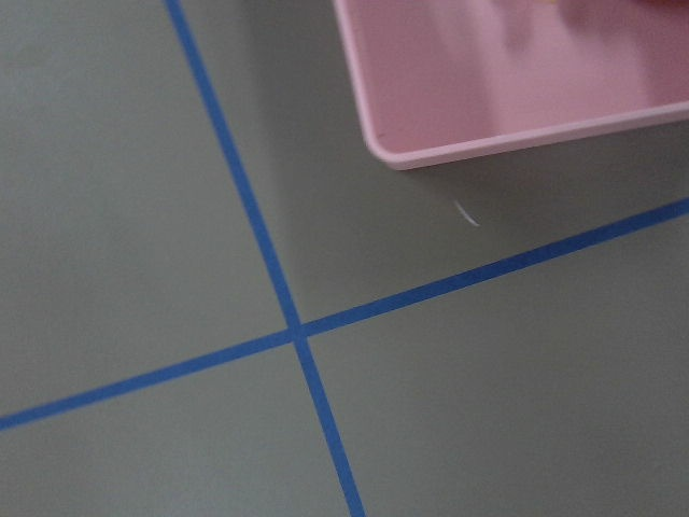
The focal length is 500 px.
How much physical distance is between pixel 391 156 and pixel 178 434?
10.00 inches

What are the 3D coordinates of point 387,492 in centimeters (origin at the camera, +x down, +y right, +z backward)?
(16.1, 2.9, -34.9)

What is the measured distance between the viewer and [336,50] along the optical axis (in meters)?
0.335

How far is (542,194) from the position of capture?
33.2 cm

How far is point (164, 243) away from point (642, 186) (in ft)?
1.063

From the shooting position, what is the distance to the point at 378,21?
32.6 cm

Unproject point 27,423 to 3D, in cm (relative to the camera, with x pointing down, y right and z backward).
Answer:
(11.9, -23.2, -36.4)

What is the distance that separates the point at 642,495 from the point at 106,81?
465 millimetres

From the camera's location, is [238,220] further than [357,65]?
Yes

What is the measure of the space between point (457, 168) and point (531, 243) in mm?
71

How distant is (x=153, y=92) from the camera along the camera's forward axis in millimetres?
345

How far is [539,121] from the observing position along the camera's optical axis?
1.065 ft

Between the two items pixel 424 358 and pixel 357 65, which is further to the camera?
pixel 424 358

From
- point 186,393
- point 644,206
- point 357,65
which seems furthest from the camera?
point 186,393

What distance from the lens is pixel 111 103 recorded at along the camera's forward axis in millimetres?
348

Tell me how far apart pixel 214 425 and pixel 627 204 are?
1.045ft

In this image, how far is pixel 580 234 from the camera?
33.1 centimetres

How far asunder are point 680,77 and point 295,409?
1.098 ft

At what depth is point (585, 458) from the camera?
33.9cm

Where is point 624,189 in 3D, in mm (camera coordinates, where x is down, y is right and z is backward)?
(-48, 184, -328)

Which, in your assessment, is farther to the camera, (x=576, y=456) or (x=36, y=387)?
(x=36, y=387)

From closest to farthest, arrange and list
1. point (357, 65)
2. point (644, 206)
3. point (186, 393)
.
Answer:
point (357, 65) < point (644, 206) < point (186, 393)

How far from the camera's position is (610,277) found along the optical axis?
332mm
